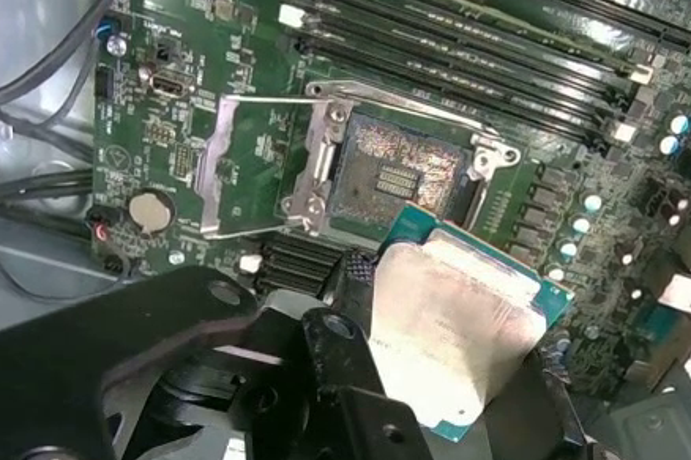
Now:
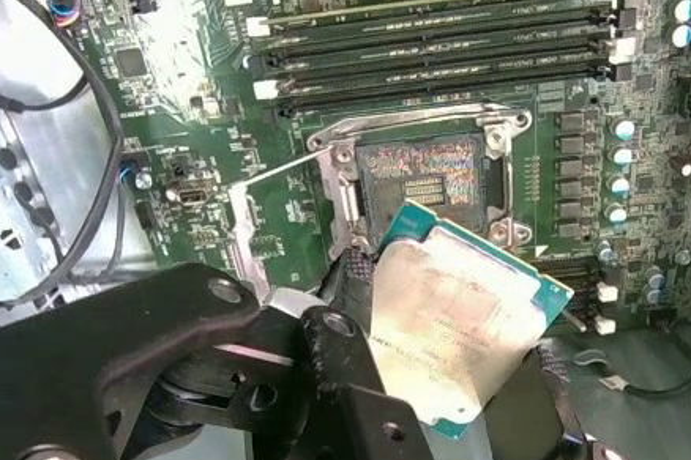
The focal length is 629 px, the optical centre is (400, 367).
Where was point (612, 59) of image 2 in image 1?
[609, 138]
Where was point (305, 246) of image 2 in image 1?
[259, 185]
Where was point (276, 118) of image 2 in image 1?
[290, 49]
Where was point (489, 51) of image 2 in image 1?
[510, 81]
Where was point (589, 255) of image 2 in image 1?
hidden
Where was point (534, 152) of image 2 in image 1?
[508, 188]
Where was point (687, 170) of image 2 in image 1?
[626, 259]
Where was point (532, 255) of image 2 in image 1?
hidden
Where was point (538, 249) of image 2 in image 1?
hidden
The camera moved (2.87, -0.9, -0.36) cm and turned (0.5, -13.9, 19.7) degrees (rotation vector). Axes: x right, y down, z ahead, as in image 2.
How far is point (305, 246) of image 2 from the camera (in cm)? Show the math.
Match in image 1: (259, 185)
Lens distortion: small
Without the rotation = (259, 185) rotated by (-0.5, 13.9, -19.7) degrees = (361, 228)
Shift in x = 361 - 305 = 56 px
Pixels from centre = 361 - 400 = -39 px
Depth = (focal length * move right - pixels from centre * move ahead) / shift = (629 * 2.87 - (-39) * (-0.36)) / 56 = (1805.23 - 14.04) / 56 = 1791.19 / 56 = 32.0 cm
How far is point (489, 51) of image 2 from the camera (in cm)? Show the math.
Match in image 1: (510, 81)
Lens distortion: small
Without the rotation = (510, 81) rotated by (-0.5, 13.9, -19.7) degrees = (562, 24)
Shift in x = 562 - 489 = 73 px
Pixels from centre = 562 - 400 = 162 px
Depth = (focal length * move right - pixels from centre * move ahead) / shift = (629 * 2.87 - 162 * (-0.36)) / 73 = (1805.23 - (-58.32)) / 73 = 1863.55 / 73 = 25.5 cm
